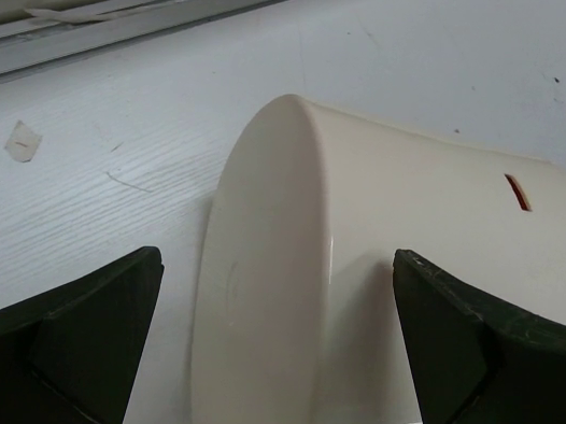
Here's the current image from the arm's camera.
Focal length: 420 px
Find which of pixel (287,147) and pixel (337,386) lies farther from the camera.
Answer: pixel (287,147)
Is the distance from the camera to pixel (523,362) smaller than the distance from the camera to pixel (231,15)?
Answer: yep
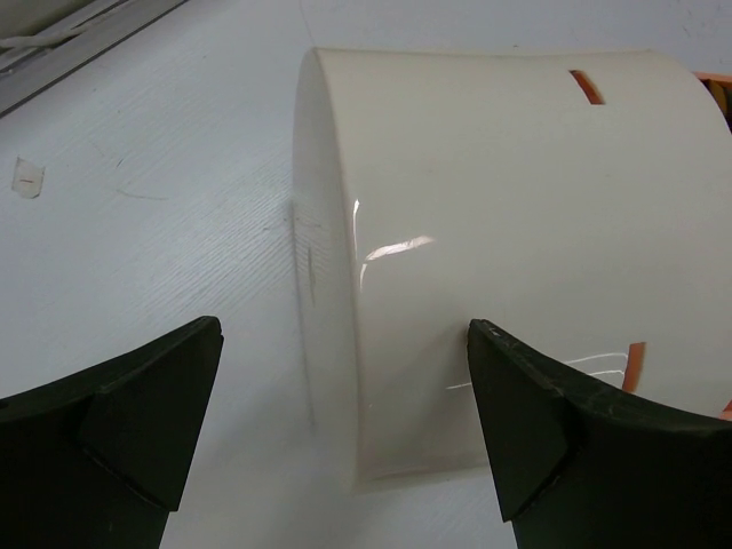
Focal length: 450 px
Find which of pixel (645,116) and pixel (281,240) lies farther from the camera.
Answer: pixel (281,240)
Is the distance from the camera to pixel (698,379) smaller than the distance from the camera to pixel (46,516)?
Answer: nope
